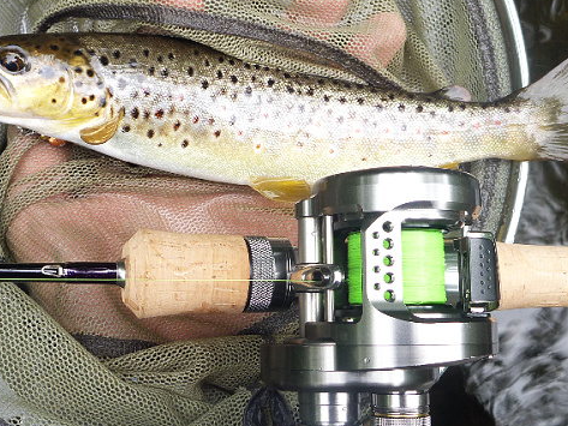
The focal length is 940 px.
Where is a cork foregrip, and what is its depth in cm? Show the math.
Location: (185, 274)
Endpoints: (125, 274), (250, 274)
Apparent size = 250 - 125 = 125 px
Actual size ≈ 4.4 cm
Distance from the camera = focal length * actual size / apparent size = 940 * 4.4 / 125 = 33.1 cm
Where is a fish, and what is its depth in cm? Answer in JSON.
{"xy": [268, 109], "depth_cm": 42.1}
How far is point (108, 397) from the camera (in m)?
0.380
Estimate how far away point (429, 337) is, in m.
0.300
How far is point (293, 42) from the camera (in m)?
0.430
